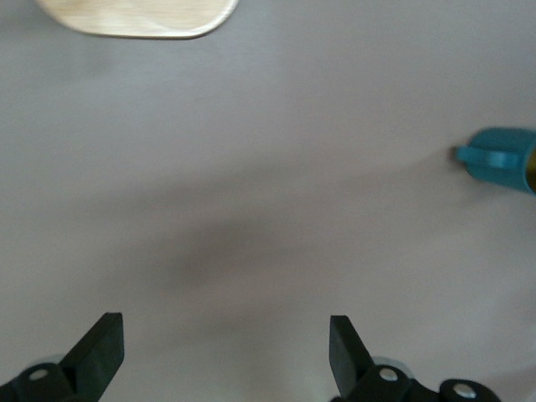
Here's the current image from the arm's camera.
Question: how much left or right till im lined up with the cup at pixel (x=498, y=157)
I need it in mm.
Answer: right by 298mm

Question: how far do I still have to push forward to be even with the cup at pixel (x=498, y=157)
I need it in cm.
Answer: 24.7cm

